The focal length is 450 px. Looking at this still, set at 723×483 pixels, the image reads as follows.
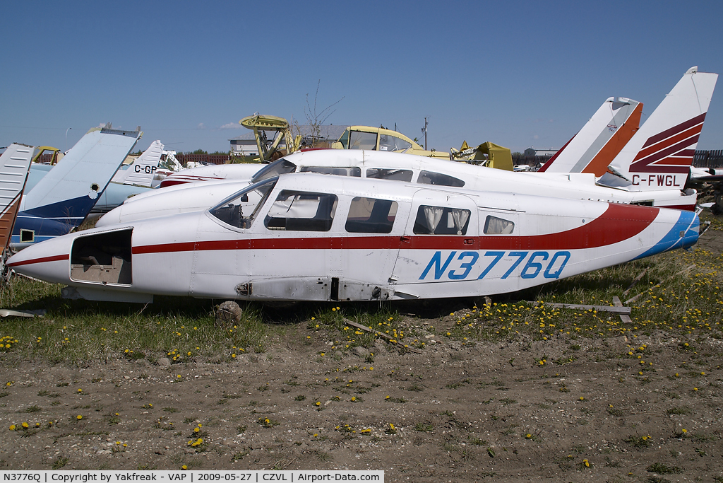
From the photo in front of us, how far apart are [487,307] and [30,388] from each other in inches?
218

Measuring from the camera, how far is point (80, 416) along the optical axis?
3826 mm

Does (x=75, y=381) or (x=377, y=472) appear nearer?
(x=377, y=472)

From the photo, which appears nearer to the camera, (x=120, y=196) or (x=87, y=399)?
(x=87, y=399)

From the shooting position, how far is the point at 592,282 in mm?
8047

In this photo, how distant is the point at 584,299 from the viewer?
7.14 meters

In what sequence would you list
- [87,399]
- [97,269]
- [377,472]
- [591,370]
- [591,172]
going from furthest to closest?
1. [591,172]
2. [97,269]
3. [591,370]
4. [87,399]
5. [377,472]

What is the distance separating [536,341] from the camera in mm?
5734

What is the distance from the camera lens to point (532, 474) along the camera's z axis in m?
3.26

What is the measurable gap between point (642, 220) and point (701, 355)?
216 cm

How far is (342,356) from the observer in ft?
17.3

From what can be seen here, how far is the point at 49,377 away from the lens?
4.62m

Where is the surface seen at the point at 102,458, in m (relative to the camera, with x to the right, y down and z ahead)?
(-1.91, 1.60, 3.28)

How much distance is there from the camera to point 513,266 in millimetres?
6367

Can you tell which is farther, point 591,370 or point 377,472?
point 591,370

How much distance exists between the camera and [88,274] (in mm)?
5961

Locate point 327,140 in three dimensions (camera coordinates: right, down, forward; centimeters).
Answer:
(-169, -499, 2202)

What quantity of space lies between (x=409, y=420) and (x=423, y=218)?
283 cm

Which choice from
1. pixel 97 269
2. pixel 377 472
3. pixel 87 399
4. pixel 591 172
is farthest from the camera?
pixel 591 172

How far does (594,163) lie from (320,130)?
35.3 ft

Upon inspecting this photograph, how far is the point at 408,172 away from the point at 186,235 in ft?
14.0

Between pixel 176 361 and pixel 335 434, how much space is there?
2313mm

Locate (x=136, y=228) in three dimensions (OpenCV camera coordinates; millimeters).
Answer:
(-2851, -161, 5652)
